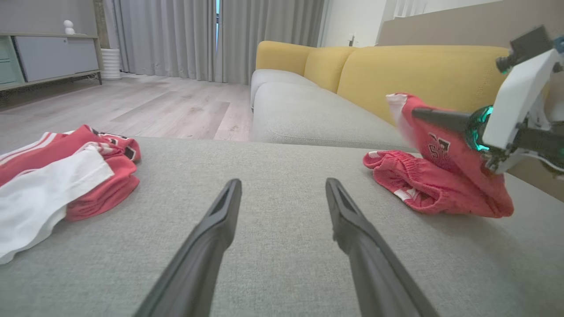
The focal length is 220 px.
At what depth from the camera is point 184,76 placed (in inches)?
136.30

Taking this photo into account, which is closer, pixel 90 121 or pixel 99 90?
pixel 90 121

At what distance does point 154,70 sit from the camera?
132.22 inches

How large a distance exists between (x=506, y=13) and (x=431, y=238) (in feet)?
3.78

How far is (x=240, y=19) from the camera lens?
3.19m

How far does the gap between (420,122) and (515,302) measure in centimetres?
22.1

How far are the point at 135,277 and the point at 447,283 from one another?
0.28 m

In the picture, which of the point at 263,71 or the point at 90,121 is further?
the point at 263,71

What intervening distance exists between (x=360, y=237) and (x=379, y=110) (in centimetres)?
116.0

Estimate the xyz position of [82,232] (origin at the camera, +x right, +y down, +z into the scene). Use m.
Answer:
(-0.194, 0.062, 0.201)

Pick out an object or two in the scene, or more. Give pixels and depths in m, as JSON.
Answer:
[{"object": "garment", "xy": [441, 175], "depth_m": 0.273}]

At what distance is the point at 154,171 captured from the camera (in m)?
0.30

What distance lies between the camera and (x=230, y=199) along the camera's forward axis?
0.295 feet

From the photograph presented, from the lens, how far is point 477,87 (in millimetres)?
627

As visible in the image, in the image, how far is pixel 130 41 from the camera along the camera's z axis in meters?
3.13

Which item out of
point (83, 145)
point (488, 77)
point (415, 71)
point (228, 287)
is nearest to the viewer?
point (228, 287)

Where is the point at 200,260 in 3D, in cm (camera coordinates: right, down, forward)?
(-2.5, 2.9, 6.6)

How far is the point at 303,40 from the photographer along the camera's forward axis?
134.12 inches
